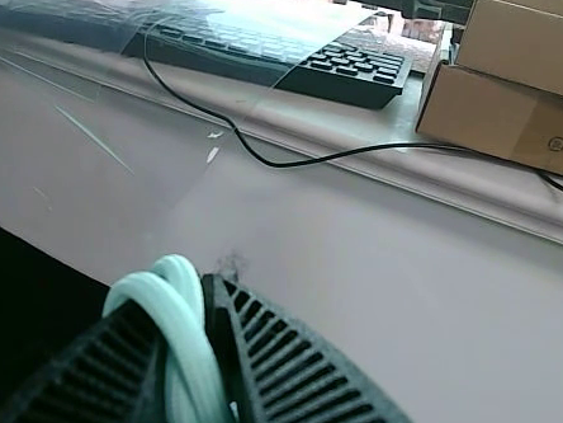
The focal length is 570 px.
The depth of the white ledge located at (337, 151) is 16 in.
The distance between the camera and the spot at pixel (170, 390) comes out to 4 in.
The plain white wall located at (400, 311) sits 18 in from the camera.
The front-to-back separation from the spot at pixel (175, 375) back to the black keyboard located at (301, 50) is 13 in.
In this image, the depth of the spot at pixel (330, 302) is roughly 19 in.
